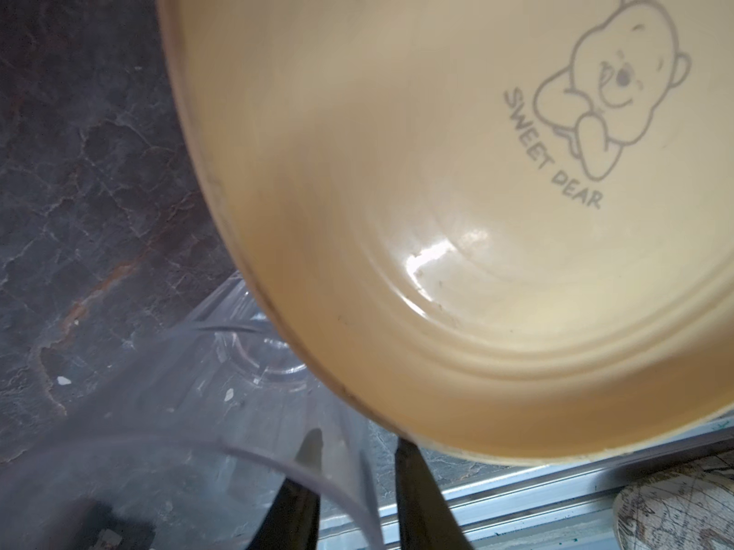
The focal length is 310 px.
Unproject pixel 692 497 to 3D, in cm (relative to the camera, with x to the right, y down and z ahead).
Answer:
(18.0, 11.5, 17.7)

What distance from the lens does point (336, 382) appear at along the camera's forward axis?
73mm

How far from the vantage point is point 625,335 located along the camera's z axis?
4.50 inches

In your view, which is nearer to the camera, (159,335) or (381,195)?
(381,195)

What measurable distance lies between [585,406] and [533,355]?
0.073 feet

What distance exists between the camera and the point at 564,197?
0.094 m

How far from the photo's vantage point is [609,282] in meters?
0.107

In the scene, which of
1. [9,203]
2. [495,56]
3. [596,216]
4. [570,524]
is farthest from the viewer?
[570,524]

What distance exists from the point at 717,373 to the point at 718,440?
0.143 m

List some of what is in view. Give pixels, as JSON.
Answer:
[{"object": "clear tumbler", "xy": [207, 381]}]

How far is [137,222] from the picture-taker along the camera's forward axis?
0.411ft

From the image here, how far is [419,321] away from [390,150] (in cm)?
4.9

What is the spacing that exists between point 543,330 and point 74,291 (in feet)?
0.643

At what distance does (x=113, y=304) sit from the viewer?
140 millimetres

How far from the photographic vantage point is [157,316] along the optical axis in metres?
0.143

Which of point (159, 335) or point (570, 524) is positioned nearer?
point (159, 335)

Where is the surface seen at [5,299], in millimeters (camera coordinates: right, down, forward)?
(-165, 10, 136)

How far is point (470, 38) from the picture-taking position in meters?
0.075
